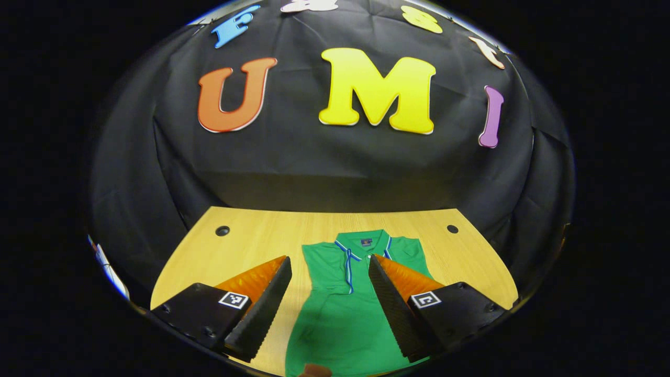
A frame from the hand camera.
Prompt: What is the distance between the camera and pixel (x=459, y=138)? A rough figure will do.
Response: about 0.41 m

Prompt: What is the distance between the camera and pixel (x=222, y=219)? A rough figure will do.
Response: about 0.49 m

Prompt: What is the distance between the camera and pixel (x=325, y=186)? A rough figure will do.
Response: about 0.51 m

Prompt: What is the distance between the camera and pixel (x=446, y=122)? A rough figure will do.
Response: about 0.39 m

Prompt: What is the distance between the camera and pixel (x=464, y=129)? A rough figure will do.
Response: about 0.39 m

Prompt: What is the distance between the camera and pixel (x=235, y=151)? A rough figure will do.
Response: about 0.44 m

